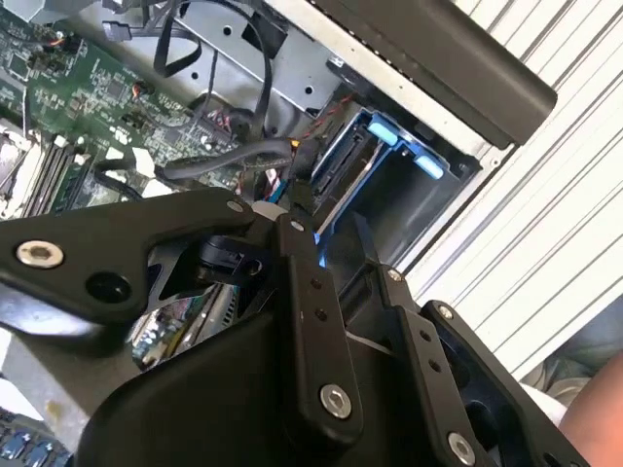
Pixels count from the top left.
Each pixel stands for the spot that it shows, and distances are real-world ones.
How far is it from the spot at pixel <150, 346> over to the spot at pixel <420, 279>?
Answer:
11.8 inches
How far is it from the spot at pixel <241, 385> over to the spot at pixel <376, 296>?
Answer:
2.2 inches
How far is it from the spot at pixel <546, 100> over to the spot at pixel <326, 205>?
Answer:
4.8 inches
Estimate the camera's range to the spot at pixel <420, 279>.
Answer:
16.2 inches
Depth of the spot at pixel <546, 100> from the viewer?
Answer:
7.1 inches
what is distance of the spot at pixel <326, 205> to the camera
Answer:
8.8 inches
